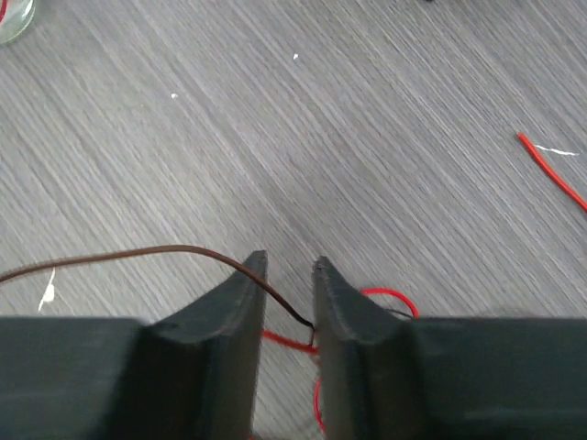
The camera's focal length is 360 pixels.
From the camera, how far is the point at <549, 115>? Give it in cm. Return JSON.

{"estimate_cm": 20.6}

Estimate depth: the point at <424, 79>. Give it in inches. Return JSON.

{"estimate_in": 8.1}

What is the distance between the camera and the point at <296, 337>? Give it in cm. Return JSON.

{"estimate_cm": 19.0}

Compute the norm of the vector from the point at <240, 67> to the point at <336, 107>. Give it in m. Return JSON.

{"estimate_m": 0.059}

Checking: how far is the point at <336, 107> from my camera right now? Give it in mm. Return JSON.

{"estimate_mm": 203}

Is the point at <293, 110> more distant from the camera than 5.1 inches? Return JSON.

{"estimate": true}

